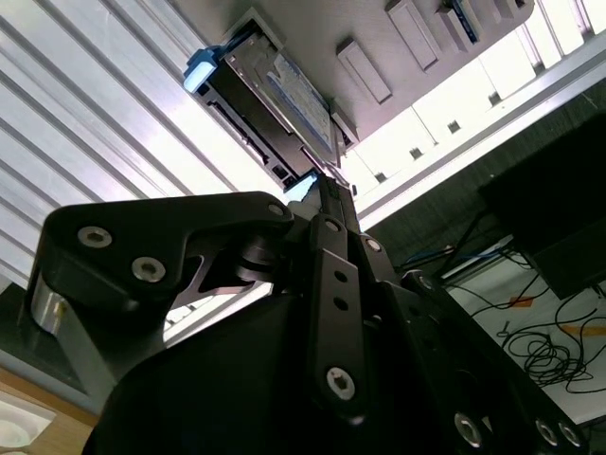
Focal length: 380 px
[request] Depth order question: does point (564, 118) come after point (244, 34) going away from the camera?
[reply] yes
[request] Is point (326, 381) nearer to the camera than point (603, 95), or the other way round?
[reply] point (326, 381)
[request] What is the distance between the camera and point (557, 68) in inches? Leave out the unit.
[reply] 12.1
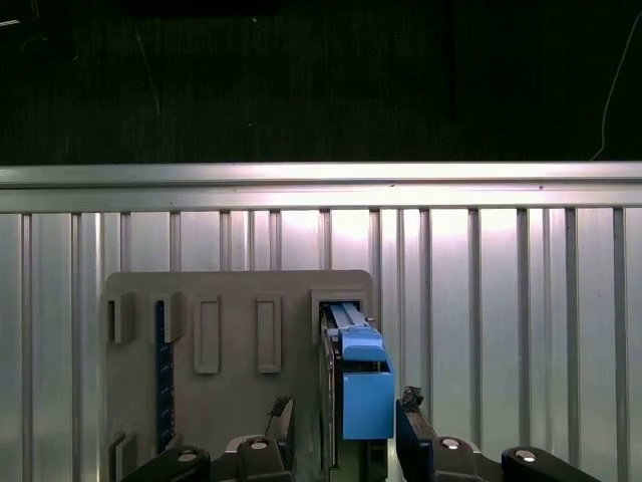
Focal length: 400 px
[request] Is point (355, 143) nearer to the camera than point (158, 222), or the other way round?
[reply] point (158, 222)
[request] What is the distance between the camera and point (85, 274) in inches? Leave out the unit.
[reply] 12.3
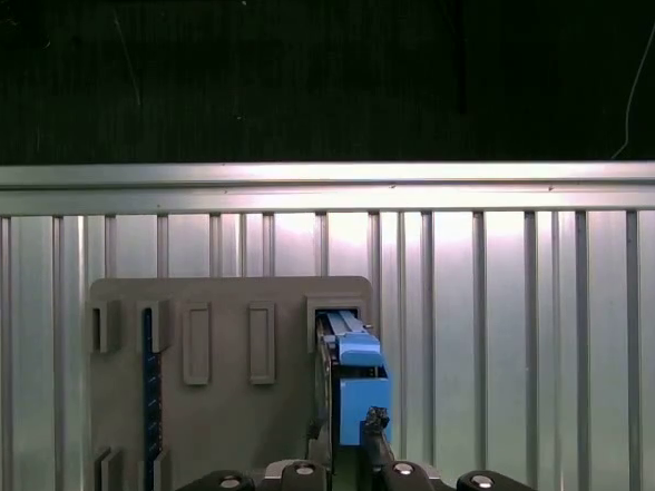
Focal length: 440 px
[request] Is point (354, 467) nearer to the camera than point (598, 58), or the other way round?
[reply] point (354, 467)
[request] What is the distance between the camera and point (382, 68) in inches? Leave out the unit.
[reply] 45.4
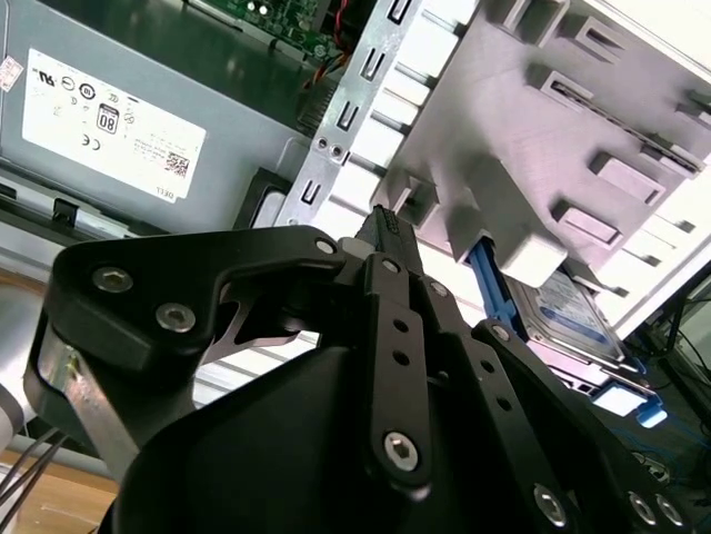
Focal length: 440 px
[request] Is point (614, 240) nearer to the camera than point (292, 109), or the other way round?
[reply] point (292, 109)
[request] What is the distance between the camera and point (99, 122) in inches? Leave out the unit.
[reply] 7.8
